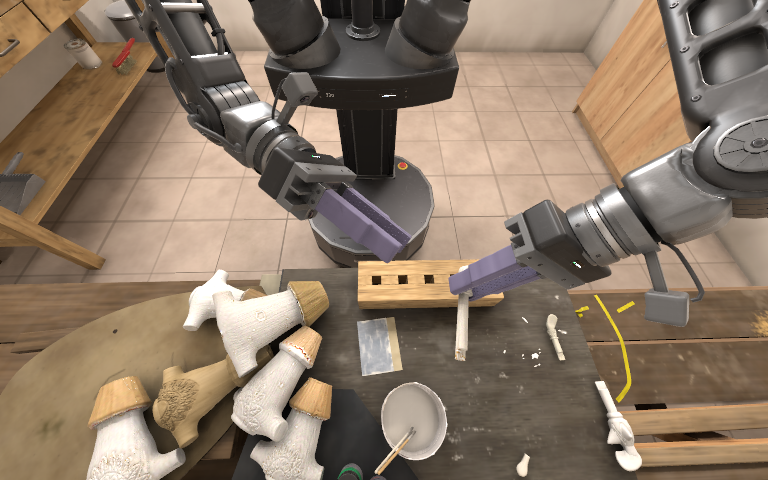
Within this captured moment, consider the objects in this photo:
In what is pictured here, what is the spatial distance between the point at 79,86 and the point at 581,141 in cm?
305.4

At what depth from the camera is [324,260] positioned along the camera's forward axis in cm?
136.8

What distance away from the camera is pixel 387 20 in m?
0.75

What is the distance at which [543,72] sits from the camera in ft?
7.32

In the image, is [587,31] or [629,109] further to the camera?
[587,31]

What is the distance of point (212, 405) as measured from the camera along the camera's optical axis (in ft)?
1.44

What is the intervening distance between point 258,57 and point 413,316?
262.1 centimetres

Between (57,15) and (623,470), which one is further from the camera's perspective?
(57,15)

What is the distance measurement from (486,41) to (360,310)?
266.2 centimetres

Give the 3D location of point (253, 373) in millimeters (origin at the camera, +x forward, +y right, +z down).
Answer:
(457, -216, 221)

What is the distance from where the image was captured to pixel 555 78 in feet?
7.19

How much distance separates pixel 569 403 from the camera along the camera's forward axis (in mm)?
472

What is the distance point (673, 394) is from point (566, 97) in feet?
6.97

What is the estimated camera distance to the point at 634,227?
22.5cm

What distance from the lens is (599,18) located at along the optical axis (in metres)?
2.18

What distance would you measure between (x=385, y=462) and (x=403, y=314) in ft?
0.82

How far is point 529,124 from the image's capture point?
1908mm

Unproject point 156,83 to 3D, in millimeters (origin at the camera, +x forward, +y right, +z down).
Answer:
(2065, -1701, -1170)

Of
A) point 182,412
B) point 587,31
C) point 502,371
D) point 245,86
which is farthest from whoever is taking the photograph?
point 587,31

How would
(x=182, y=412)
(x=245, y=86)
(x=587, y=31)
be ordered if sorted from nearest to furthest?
(x=245, y=86) → (x=182, y=412) → (x=587, y=31)

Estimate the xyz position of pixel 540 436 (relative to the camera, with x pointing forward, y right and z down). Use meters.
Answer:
(0.448, 0.254, 0.319)

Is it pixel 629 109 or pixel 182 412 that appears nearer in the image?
pixel 182 412

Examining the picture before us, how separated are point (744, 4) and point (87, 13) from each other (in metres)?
3.05
